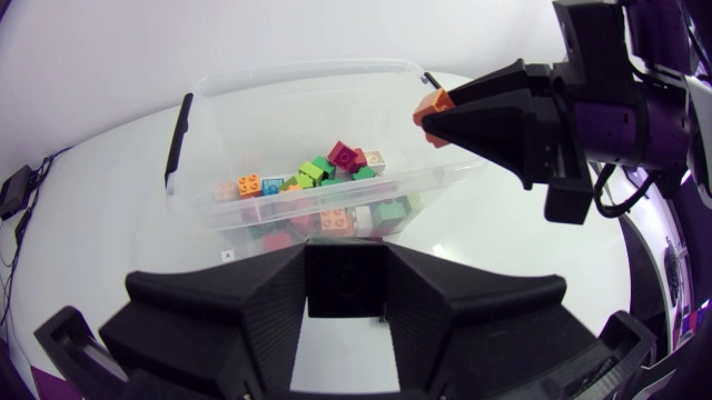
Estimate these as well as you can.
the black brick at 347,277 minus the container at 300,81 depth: -17.6 cm
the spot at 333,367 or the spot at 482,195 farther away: the spot at 482,195
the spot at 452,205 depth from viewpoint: 39.3 cm
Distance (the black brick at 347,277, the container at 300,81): 24.0 cm
